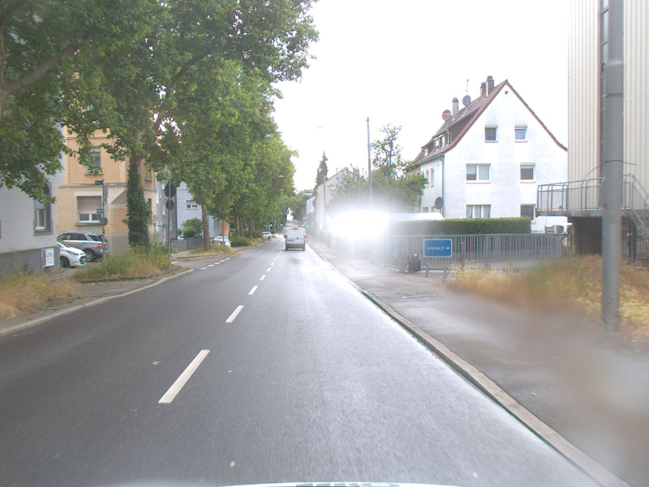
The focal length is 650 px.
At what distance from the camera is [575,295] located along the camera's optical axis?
446 inches

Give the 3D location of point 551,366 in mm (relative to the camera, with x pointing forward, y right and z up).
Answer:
(7517, 2585, -1332)

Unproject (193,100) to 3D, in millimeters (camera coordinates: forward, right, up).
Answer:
(29067, -5829, 6094)

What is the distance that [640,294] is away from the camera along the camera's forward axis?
423 inches

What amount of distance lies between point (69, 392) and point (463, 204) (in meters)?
43.6

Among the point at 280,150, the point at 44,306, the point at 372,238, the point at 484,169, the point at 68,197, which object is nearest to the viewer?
the point at 44,306

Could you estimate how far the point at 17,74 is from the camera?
1641 cm

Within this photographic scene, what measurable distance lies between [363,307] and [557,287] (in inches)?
184

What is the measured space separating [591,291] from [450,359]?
318cm

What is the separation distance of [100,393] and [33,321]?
18.0 feet

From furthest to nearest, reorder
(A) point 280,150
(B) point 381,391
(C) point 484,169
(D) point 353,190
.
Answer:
(A) point 280,150
(D) point 353,190
(C) point 484,169
(B) point 381,391

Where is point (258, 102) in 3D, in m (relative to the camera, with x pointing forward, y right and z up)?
(46.04, -4.63, 9.49)

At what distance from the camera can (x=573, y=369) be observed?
732 cm

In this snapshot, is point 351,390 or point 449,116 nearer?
point 351,390

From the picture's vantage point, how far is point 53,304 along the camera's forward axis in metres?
13.4

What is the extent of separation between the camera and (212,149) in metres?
43.9

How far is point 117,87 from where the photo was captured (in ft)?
72.5

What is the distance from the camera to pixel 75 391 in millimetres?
6680

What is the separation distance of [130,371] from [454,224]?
116 feet

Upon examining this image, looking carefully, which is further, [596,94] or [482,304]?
[596,94]

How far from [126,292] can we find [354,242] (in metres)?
28.5

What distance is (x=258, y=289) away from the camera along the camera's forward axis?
19.6m

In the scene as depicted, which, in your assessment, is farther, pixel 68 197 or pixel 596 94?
pixel 68 197
